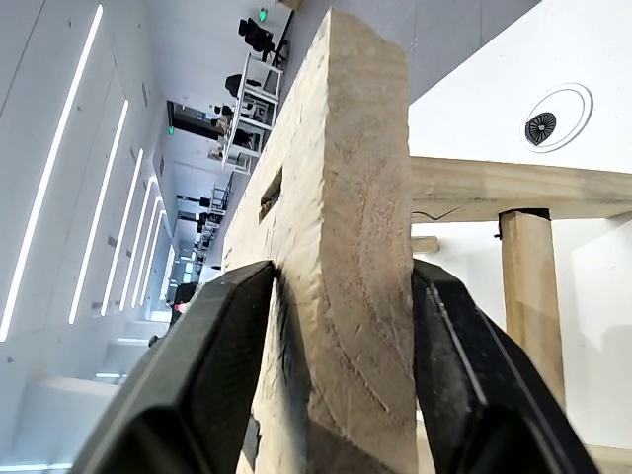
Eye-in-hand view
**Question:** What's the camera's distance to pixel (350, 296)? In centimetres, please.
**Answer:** 7.3 cm.

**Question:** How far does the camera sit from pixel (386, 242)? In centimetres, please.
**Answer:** 8.0 cm.

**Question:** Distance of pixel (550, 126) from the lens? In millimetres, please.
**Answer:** 260 mm.

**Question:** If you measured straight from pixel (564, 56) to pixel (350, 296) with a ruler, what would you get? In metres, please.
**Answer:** 0.328 m.

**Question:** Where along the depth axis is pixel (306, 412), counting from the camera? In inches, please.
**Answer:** 2.7 in.

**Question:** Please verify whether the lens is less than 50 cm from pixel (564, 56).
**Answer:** Yes.

